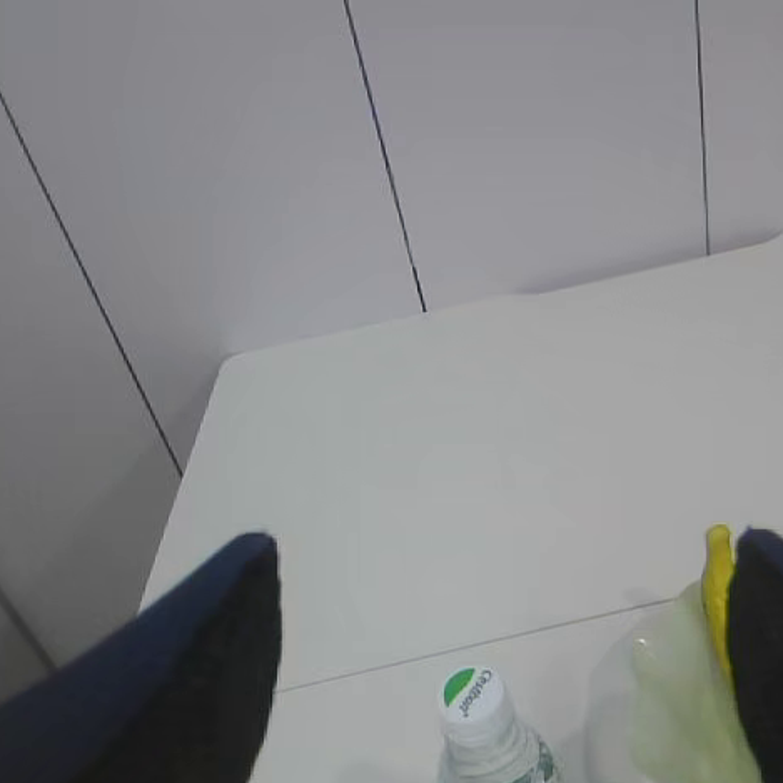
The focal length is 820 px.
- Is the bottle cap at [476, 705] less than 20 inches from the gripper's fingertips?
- yes
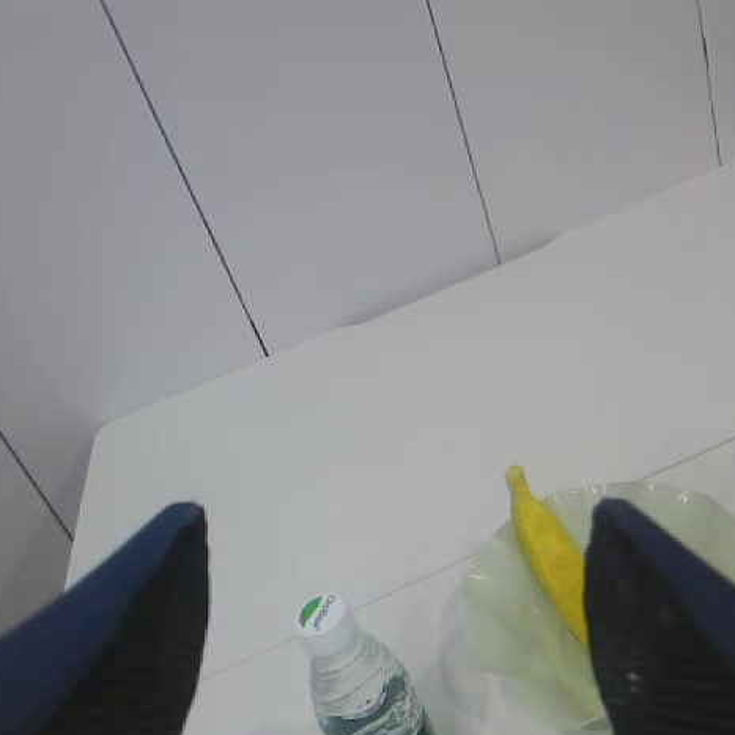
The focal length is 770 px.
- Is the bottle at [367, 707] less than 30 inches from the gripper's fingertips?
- yes
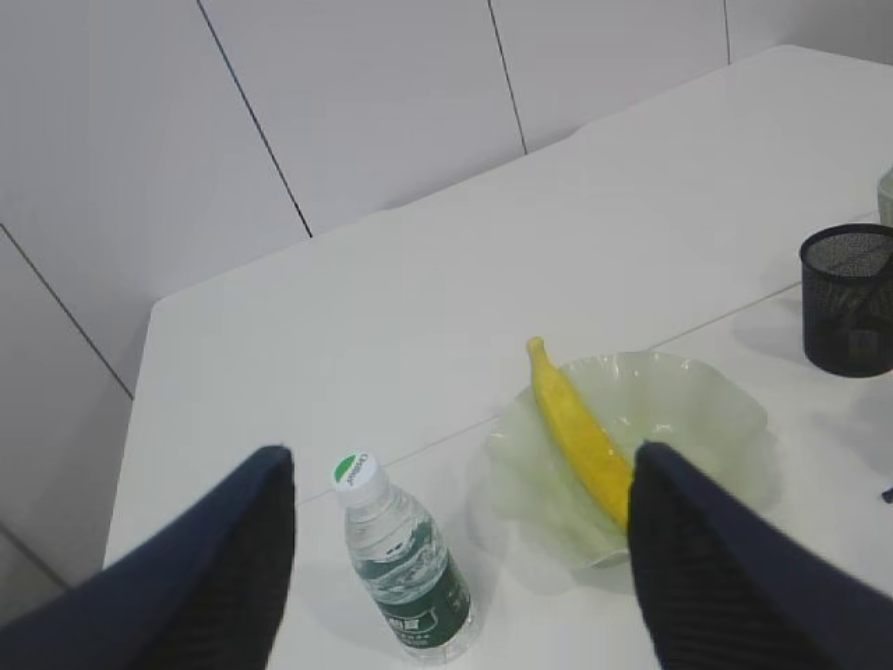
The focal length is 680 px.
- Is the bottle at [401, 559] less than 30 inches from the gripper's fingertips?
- yes
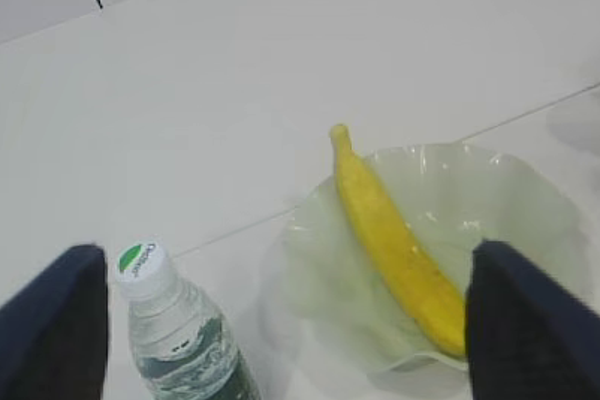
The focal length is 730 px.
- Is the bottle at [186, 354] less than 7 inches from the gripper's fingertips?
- no
